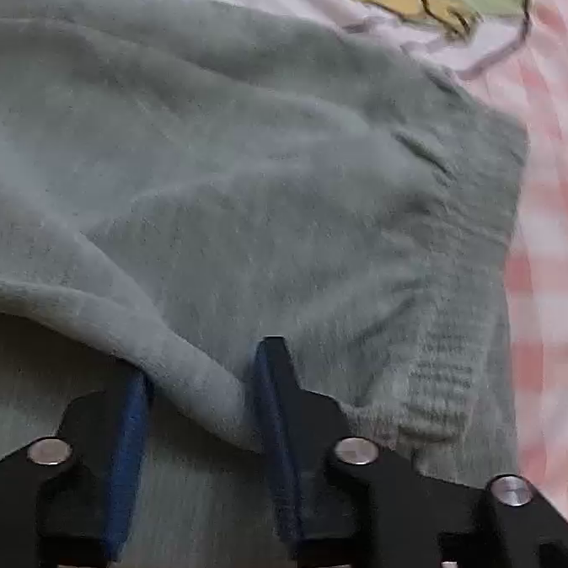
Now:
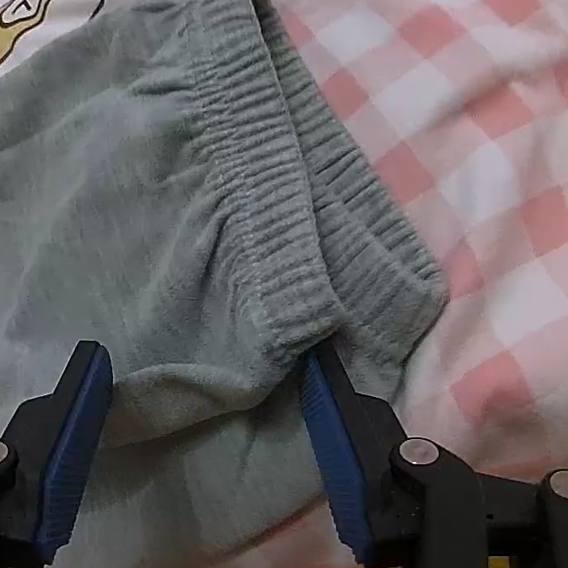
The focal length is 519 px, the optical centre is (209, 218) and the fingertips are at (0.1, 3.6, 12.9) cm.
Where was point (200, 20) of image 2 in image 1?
[480, 129]
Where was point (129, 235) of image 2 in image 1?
[320, 252]
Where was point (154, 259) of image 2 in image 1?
[325, 289]
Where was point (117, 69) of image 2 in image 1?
[371, 101]
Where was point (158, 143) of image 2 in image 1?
[398, 198]
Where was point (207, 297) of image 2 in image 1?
[349, 353]
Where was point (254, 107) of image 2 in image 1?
[488, 229]
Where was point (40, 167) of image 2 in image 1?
[230, 114]
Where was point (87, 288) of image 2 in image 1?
[237, 264]
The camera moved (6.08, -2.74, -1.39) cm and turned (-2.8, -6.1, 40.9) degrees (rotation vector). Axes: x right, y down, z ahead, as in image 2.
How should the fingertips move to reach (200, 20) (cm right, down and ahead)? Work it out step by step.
In image 1: (480, 129)
Lens distortion: too large to triangulate
Depth by eye ≈ 15.0 cm
Right of the camera ≈ -0.3 cm
Down from the camera ≈ -6.0 cm
From the fingertips = (right, down, depth) - fingertips = (-0.3, -6.0, 15.0) - (0.1, 3.6, 12.9) = (-0.4, -9.6, 2.1) cm
Is that point where the fingertips would close? no
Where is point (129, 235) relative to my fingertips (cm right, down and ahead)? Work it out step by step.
In image 1: (320, 252)
Lens distortion: small
With the camera's turn undone = (320, 252) rotated by (2.8, 6.1, -40.9) degrees = (361, 127)
Disparity in x = 361 - 129 = 232 px
Pixels from centre = 361 - 209 = 152 px
Depth = (focal length * move right - pixels from centre * move ahead) / disparity = (519 * 6.08 - 152 * (-1.39)) / 232 = (3155.52 - (-211.28)) / 232 = 3366.8 / 232 = 14.5 cm
Right of the camera = (x - centre x) * depth / focal length = (129 - 209) * 14.5 / 519 = -2.2 cm
Down from the camera = (y - centre y) * depth / focal length = (235 - 218) * 14.5 / 519 = 0.5 cm
From the fingertips = (right, down, depth) - fingertips = (-2.2, 0.5, 14.5) - (0.1, 3.6, 12.9) = (-2.3, -3.1, 1.6) cm
Is that point where the fingertips would close? no
